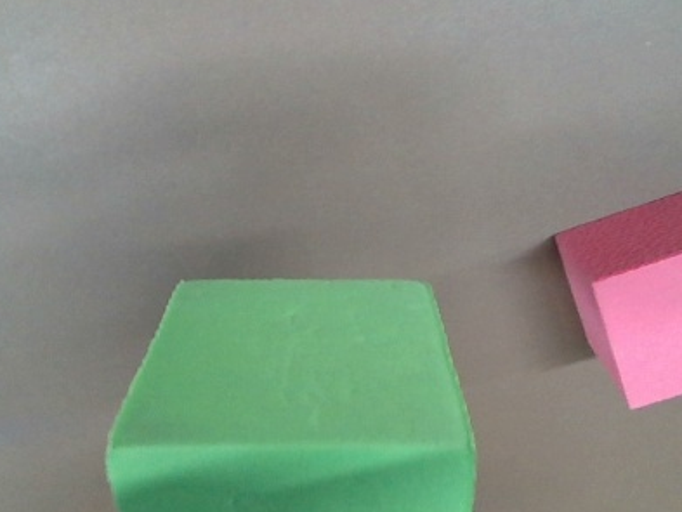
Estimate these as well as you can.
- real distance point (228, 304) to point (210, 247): 180mm.
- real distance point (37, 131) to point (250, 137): 98mm.
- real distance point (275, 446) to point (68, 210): 252mm.
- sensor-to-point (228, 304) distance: 142mm.
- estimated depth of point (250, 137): 298mm.
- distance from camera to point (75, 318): 336mm.
